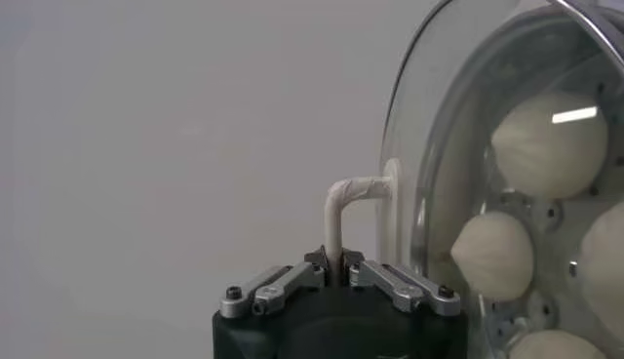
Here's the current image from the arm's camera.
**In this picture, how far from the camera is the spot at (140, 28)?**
53.8 cm

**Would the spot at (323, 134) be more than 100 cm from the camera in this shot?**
no

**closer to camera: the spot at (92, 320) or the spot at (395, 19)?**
the spot at (92, 320)

